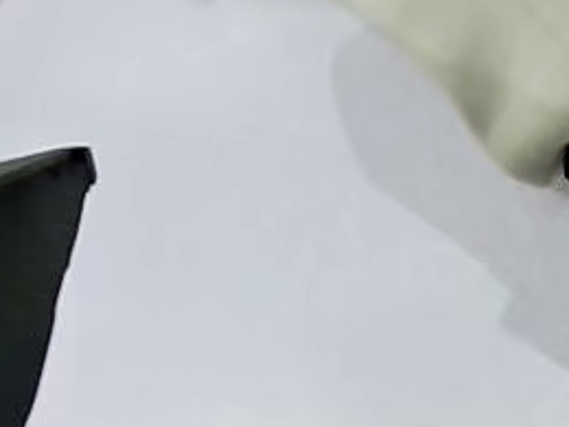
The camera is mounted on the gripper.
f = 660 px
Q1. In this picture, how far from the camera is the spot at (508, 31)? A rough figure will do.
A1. 9cm

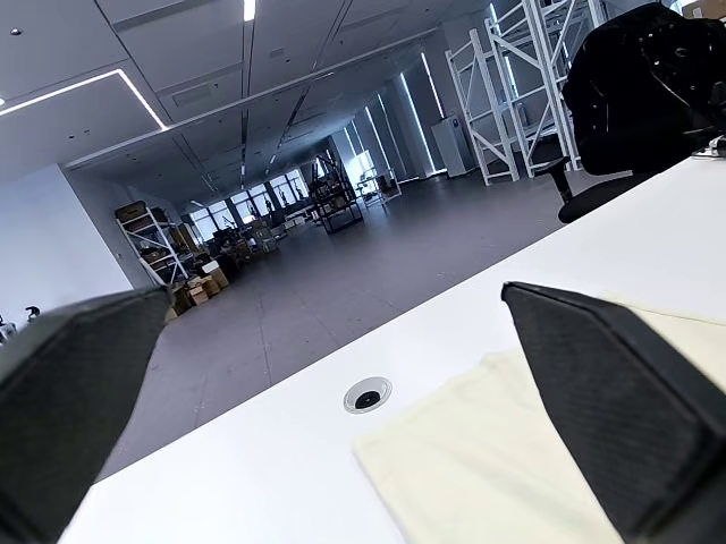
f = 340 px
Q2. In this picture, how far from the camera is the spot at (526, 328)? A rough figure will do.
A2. 9cm

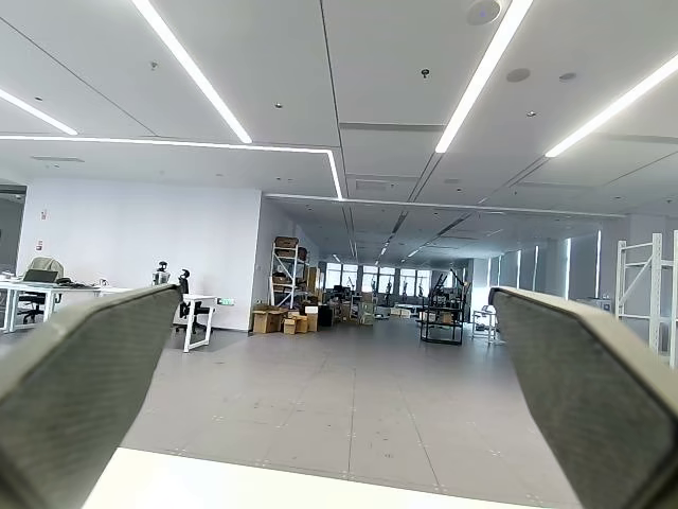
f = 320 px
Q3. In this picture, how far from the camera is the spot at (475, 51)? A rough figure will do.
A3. 190cm

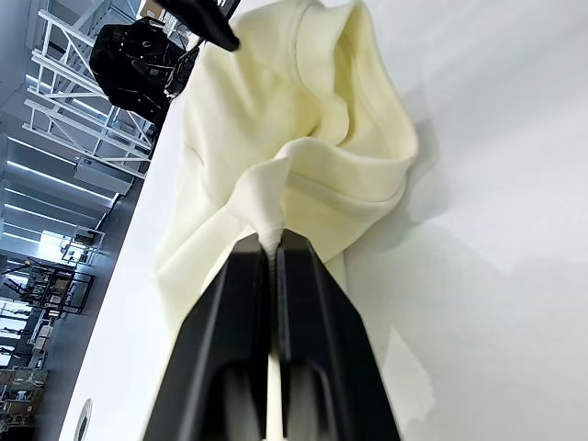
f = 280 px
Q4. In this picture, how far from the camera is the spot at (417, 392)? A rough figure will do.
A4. 9cm

